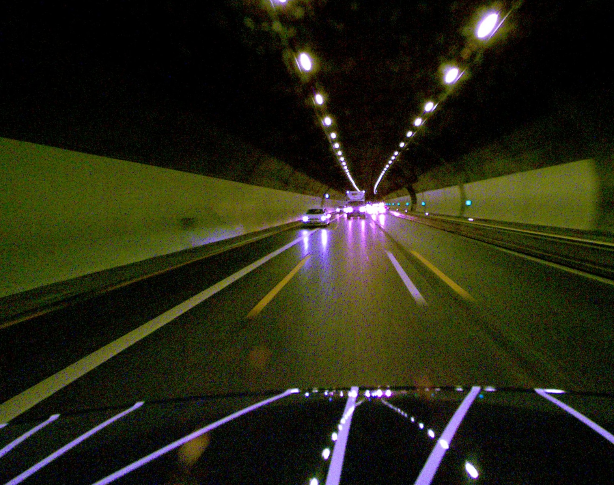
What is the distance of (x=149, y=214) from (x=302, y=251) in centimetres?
522

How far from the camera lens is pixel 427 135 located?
89.8ft

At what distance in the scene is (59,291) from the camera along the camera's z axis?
334 inches

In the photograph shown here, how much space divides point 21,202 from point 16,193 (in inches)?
8.8

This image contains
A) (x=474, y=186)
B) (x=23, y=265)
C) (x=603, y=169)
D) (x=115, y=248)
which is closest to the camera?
(x=23, y=265)

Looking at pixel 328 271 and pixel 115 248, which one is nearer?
pixel 328 271

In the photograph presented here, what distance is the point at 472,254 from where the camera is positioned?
1077 centimetres

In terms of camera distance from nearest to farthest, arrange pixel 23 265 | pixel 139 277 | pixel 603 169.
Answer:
1. pixel 23 265
2. pixel 139 277
3. pixel 603 169

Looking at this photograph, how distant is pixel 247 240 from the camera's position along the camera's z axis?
59.5 ft

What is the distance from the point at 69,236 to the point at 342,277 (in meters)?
6.52

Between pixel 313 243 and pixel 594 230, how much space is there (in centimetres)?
1181

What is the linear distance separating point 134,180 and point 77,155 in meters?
2.39

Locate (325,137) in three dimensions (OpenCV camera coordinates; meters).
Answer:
(1.65, -8.41, 28.02)

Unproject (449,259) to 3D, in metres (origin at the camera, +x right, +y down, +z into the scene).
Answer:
(4.25, 0.50, 10.15)

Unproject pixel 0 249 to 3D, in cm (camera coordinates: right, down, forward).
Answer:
(-572, 7, 777)

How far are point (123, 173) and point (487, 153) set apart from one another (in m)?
20.9

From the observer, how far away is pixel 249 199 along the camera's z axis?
2297 centimetres

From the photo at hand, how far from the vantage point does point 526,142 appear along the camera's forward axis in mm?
16772

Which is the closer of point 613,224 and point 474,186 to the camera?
point 613,224

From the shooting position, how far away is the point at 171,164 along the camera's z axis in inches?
515

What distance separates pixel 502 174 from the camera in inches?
864

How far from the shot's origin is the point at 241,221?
21.4 metres

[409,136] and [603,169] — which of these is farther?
[409,136]
